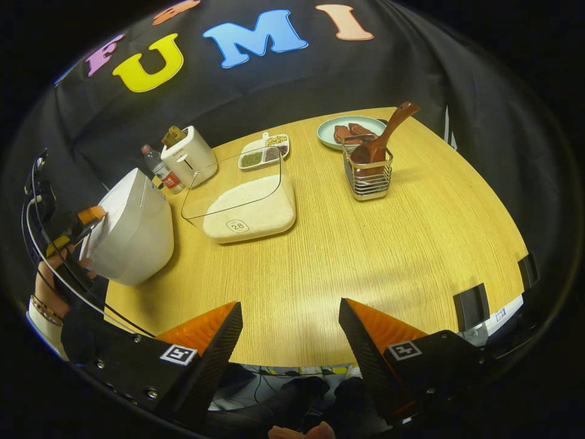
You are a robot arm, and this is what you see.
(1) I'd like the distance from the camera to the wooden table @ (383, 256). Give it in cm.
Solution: About 27.5 cm.
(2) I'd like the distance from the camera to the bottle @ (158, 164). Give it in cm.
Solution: About 46.2 cm.
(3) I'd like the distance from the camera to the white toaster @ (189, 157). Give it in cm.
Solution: About 46.7 cm.
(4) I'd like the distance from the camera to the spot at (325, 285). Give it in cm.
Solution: About 27.7 cm.
